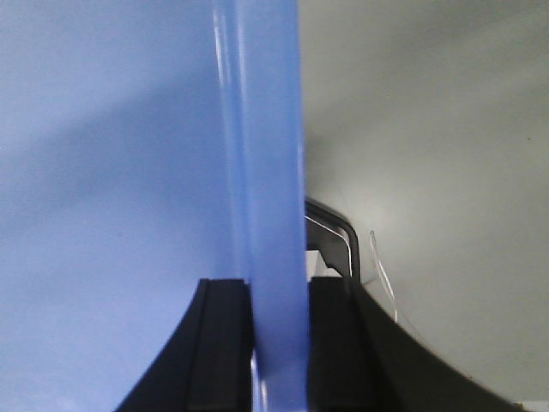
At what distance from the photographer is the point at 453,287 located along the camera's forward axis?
1.020 metres

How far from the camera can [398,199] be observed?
1.019 metres

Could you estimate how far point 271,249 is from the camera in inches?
4.23

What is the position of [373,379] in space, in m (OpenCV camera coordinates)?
(0.019, 0.035, 0.080)

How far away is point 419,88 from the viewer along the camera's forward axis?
0.952m

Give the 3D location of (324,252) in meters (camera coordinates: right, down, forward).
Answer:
(0.159, 0.189, 1.324)

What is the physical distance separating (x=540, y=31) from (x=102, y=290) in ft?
3.552

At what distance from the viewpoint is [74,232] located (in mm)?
177

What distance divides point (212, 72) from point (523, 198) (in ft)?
3.512

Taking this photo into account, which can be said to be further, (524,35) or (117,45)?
(524,35)

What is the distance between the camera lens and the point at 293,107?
0.103m

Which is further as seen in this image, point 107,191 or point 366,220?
point 366,220

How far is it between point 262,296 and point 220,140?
0.079 meters

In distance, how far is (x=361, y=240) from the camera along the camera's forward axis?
1147mm

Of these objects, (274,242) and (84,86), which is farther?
(84,86)

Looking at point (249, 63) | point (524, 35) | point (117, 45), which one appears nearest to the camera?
point (249, 63)

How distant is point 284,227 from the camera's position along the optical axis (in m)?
0.108

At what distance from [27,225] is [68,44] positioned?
7.6cm

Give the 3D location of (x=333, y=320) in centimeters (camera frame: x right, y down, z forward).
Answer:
(1.4, 3.0, 9.8)

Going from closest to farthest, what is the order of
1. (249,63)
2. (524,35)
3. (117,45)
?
(249,63) → (117,45) → (524,35)

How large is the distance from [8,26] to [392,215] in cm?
96.0

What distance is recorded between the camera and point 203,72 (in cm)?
16.0

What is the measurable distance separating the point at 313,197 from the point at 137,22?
1.228 meters
